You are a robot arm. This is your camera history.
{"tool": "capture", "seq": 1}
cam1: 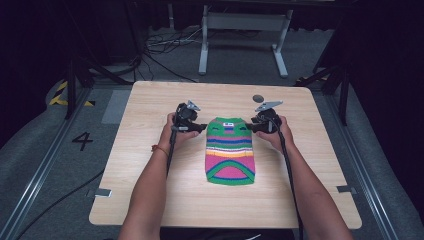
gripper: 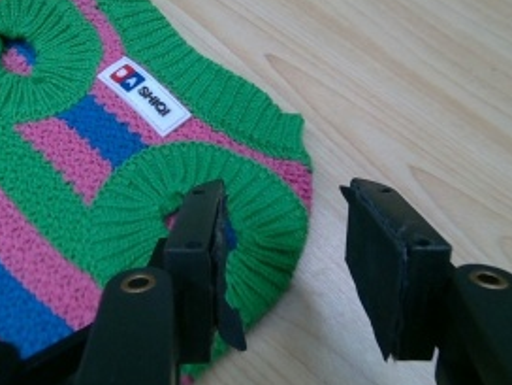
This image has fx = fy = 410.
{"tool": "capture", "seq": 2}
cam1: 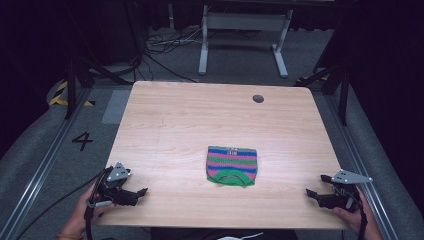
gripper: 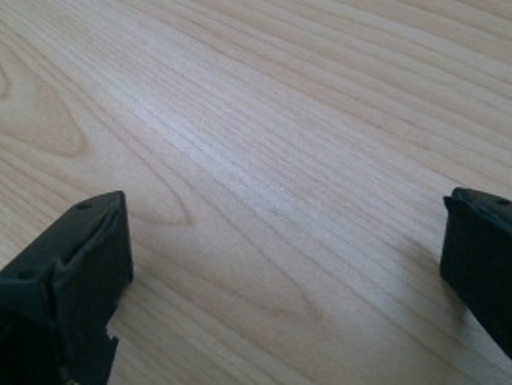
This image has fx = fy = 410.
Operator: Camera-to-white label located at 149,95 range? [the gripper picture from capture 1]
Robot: About 15.3 cm.
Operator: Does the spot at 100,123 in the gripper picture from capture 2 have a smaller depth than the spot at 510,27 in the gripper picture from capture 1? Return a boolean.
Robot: True
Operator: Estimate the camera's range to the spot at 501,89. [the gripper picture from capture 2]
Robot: About 14.2 cm.
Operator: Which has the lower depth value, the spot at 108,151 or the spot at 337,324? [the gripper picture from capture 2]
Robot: The spot at 337,324.
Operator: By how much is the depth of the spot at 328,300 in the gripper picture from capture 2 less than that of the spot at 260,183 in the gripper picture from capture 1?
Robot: 2.8 cm.
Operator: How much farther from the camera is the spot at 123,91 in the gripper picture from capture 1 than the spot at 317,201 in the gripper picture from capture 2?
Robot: 2.8 cm.
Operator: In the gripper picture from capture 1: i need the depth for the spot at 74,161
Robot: About 14.0 cm.
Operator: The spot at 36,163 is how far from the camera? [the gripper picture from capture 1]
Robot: About 13.9 cm.
